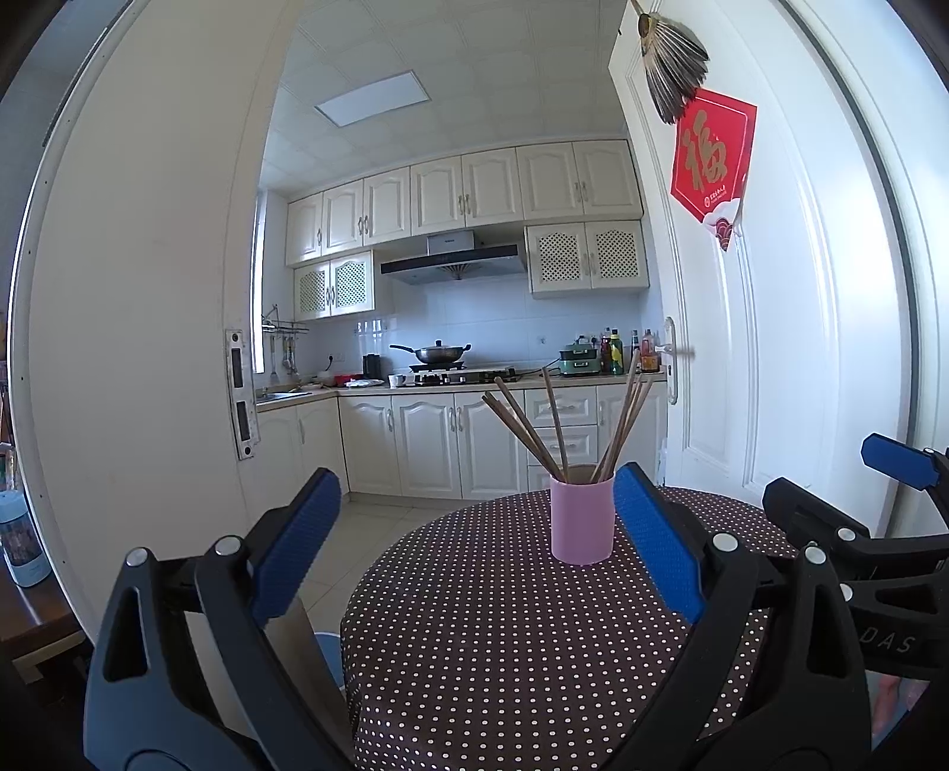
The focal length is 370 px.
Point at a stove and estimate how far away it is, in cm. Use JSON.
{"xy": [430, 373], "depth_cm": 230.5}
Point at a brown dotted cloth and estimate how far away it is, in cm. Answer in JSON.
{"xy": [486, 654], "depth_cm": 24.4}
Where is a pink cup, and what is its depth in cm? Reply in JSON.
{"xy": [581, 509], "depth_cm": 37.6}
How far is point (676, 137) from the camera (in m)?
0.694
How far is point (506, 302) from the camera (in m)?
2.509
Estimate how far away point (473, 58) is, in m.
1.257
